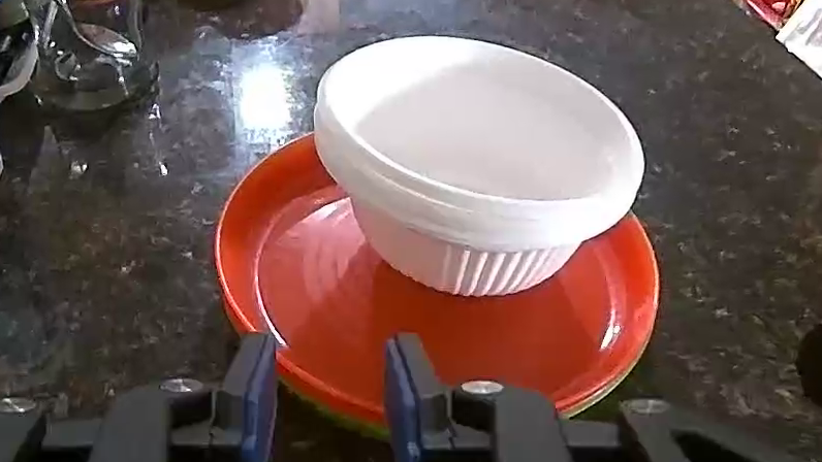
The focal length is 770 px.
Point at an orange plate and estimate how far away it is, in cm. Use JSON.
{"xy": [298, 271], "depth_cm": 33.3}
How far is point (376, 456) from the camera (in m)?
0.275
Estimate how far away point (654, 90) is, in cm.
51.0
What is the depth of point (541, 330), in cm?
31.0
